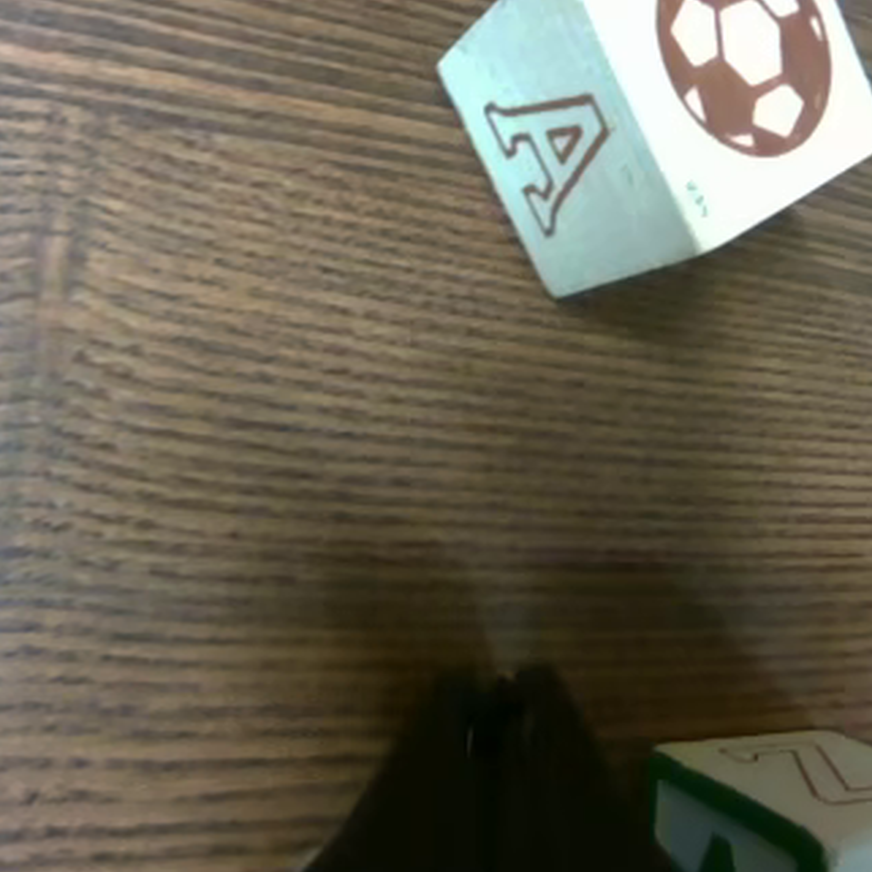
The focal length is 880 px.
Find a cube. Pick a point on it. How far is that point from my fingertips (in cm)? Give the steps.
Where the fingertips would meet: at (490, 713), depth ≈ 9.5 cm
Cube: at (656, 82), depth ≈ 7.8 cm
Forward = object depth - fingertip depth = 7.8 - 9.5 = -1.7 cm
Right of the fingertips ≈ 1.5 cm
Down from the fingertips ≈ -6.2 cm
Distance = sqrt(forward^2 + right^2 + down^2) = sqrt((-1.7)^2 + 1.5^2 + (-6.2)^2) = 6.6 cm
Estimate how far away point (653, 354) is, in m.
0.113
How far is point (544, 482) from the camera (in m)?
0.106
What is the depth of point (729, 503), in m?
0.118
